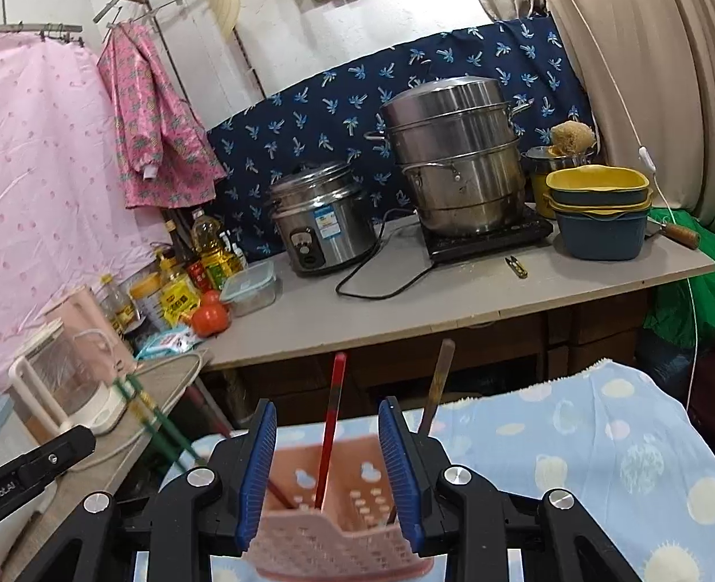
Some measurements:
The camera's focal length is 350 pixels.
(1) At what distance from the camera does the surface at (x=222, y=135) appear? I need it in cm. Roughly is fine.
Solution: The depth at the surface at (x=222, y=135) is 104 centimetres.
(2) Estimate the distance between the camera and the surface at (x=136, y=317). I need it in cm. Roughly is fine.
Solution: The z-distance from the camera to the surface at (x=136, y=317) is 86 centimetres.
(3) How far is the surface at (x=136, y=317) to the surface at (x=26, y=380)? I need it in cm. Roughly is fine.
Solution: The vector from the surface at (x=136, y=317) to the surface at (x=26, y=380) has a length of 46 centimetres.
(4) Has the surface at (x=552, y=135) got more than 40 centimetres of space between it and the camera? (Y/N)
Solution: Y.
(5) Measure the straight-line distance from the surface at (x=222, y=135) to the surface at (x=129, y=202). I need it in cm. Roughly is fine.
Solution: The direct distance between the surface at (x=222, y=135) and the surface at (x=129, y=202) works out to 37 centimetres.
